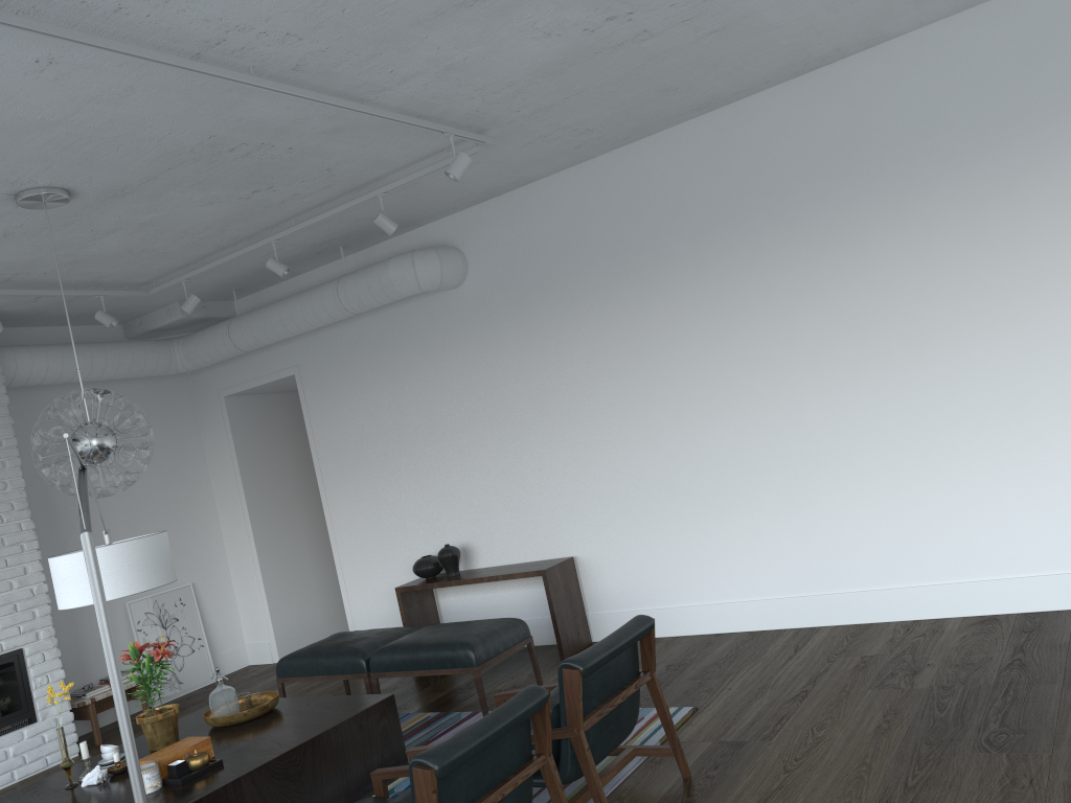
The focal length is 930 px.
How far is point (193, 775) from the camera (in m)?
4.01
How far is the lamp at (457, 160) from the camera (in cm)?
483.4
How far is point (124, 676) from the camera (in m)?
7.11
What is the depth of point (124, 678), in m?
7.11
